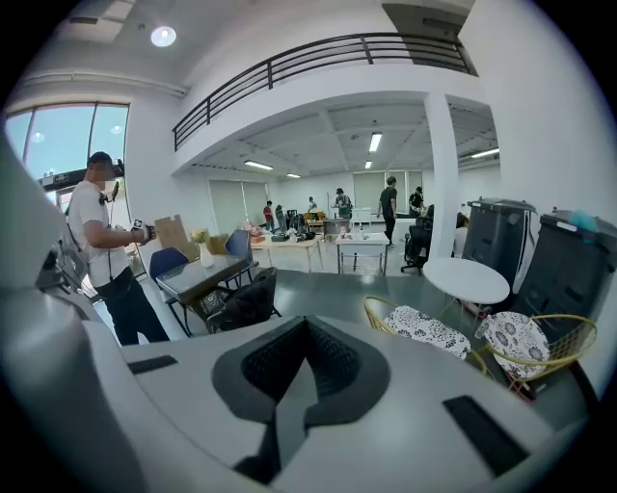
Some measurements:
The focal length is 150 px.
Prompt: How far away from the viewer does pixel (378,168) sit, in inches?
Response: 220.8

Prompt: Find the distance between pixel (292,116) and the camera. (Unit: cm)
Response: 209.0

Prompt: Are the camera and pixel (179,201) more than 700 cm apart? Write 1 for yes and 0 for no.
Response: 0

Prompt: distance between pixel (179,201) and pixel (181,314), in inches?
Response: 131.3

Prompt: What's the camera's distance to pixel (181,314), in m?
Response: 1.354

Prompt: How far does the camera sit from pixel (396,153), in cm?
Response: 410.2

